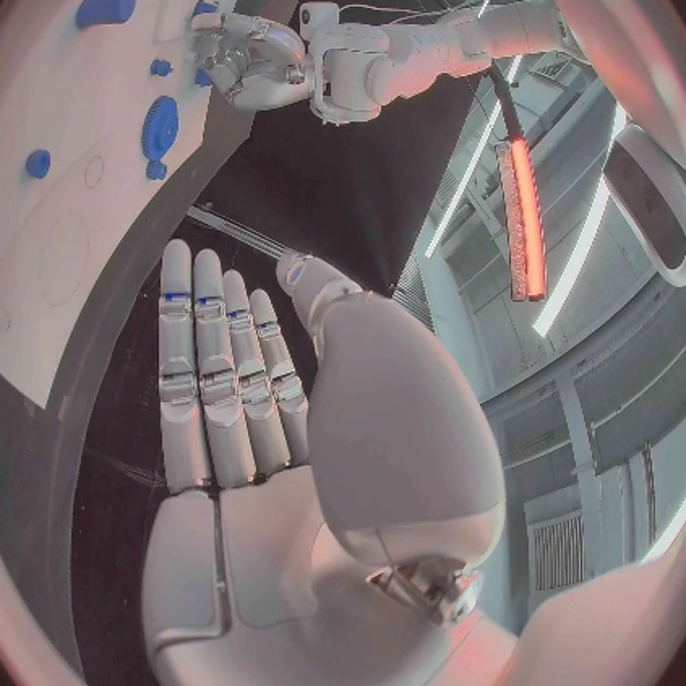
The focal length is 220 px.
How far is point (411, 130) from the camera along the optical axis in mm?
836

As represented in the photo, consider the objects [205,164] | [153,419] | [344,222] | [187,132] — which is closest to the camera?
[187,132]

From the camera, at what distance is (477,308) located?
237.1 cm

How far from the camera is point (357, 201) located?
3.390ft

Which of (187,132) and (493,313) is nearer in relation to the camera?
(187,132)

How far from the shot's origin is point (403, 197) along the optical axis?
105.8cm

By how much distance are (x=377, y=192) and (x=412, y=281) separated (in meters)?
1.062

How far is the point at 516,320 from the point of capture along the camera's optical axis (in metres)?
1.996

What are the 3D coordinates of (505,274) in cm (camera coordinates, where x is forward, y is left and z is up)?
(212.0, -191.1, 62.0)

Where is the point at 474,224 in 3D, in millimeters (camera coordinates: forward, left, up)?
(2427, -1745, 1229)

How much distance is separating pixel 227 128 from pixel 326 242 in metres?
0.789

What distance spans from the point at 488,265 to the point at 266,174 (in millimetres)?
2578

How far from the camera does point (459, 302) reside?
8.012ft

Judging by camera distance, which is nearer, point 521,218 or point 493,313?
point 521,218

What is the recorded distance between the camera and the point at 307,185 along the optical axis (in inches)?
36.18

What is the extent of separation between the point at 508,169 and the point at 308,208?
0.865 m

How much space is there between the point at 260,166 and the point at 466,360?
2205 millimetres

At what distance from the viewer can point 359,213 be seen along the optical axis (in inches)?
42.17

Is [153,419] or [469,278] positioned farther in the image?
[469,278]

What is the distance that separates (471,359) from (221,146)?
2.462m

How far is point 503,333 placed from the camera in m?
2.106

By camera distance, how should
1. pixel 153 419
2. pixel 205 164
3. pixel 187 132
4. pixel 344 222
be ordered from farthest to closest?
pixel 344 222 → pixel 153 419 → pixel 205 164 → pixel 187 132

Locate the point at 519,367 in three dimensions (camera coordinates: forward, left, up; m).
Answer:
(1.915, -1.901, -0.224)
